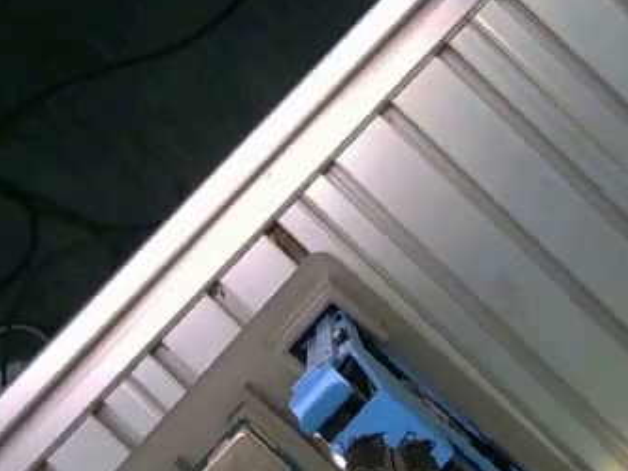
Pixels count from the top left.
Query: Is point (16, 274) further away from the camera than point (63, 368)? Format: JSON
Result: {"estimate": true}
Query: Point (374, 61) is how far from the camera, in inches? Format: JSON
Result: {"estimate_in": 14.1}
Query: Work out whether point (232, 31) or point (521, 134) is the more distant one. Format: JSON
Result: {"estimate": "point (232, 31)"}
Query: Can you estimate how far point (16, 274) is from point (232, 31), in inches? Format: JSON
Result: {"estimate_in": 20.4}
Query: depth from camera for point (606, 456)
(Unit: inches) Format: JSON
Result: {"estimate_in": 14.1}
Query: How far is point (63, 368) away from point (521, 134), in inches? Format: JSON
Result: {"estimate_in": 9.7}
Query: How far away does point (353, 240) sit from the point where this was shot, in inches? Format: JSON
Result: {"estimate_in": 14.1}
